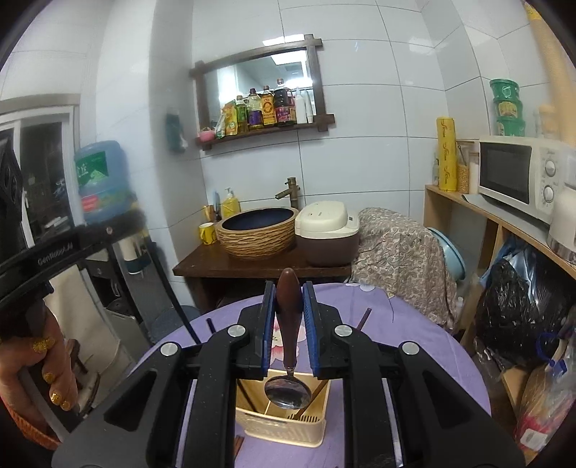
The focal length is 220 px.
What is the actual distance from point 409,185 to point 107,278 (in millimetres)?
1601

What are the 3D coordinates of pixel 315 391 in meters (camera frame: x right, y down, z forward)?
(0.034, 0.203, 0.229)

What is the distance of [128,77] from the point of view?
67.0 centimetres

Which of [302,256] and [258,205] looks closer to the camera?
[302,256]

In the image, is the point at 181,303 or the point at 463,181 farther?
the point at 181,303

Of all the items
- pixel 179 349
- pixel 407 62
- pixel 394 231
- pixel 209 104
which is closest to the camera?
pixel 179 349

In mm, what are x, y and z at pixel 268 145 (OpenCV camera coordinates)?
(-111, -460, 1113)

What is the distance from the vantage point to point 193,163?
111.8 cm

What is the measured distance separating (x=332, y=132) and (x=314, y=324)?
112.3 cm

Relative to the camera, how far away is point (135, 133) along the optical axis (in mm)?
773

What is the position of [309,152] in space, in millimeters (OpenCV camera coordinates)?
(105, -416, 1094)

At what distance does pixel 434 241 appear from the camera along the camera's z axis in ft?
2.304

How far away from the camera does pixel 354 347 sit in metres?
0.067

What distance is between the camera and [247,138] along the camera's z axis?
111.4 centimetres

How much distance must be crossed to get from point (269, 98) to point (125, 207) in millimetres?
876

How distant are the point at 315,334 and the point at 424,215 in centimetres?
127.0

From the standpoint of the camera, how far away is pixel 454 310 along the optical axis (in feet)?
2.445

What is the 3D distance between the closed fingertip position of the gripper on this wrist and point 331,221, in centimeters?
60.5

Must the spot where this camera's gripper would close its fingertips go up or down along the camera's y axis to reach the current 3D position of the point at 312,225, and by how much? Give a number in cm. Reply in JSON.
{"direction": "up", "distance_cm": 6.0}

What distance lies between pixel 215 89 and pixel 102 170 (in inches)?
30.26

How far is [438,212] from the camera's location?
41.60 inches

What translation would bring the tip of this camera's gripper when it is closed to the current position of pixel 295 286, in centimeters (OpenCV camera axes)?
(0.2, -0.8, -1.2)

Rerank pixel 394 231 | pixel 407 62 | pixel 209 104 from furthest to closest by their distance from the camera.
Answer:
pixel 209 104 → pixel 407 62 → pixel 394 231

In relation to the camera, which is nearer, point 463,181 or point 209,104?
point 463,181

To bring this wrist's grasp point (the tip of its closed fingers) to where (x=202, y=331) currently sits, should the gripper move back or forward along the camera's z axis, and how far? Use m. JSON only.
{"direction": "forward", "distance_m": 0.386}

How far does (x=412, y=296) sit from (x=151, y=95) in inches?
55.58

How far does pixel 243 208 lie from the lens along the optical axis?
1.254 meters
